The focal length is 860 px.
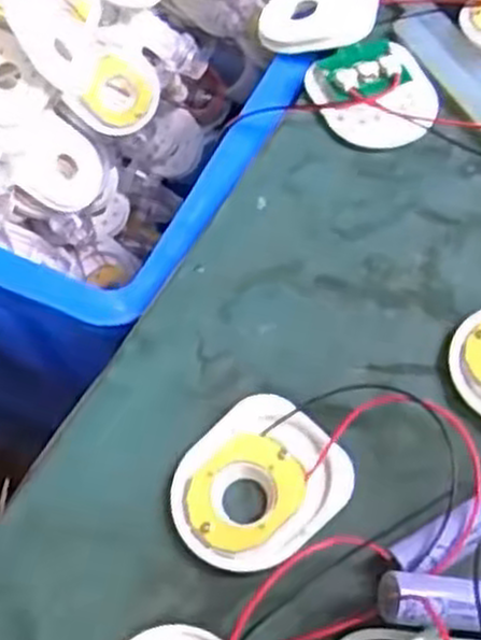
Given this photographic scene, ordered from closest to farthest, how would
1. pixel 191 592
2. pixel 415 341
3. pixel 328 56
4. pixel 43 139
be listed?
pixel 191 592, pixel 415 341, pixel 328 56, pixel 43 139

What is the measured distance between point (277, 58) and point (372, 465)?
8.14 inches

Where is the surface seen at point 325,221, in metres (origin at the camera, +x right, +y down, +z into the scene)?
(0.035, -0.041, 0.353)

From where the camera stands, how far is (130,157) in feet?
1.912

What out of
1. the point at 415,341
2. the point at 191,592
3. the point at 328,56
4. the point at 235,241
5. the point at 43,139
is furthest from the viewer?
the point at 43,139

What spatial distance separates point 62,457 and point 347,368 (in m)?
0.107

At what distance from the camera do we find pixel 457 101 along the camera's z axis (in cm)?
37.2

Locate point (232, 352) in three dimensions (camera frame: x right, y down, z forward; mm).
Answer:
(-3, 12, 324)

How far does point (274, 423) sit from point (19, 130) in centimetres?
22.8

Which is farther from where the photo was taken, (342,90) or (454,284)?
(342,90)

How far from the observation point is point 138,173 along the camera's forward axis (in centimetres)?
59.1

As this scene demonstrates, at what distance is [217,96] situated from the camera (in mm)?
600

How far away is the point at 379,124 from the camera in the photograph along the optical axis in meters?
0.369

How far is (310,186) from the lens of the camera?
0.362 m

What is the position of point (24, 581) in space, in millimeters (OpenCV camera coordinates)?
(-71, 85, 285)

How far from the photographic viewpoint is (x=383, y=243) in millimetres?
342

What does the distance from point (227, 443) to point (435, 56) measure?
201mm

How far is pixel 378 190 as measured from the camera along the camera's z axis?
1.169 ft

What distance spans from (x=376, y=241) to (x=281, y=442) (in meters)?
0.095

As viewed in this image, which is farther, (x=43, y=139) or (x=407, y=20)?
(x=43, y=139)

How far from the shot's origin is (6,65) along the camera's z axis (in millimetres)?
445

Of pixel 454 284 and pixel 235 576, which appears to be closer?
pixel 235 576

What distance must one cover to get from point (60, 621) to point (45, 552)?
0.93 inches
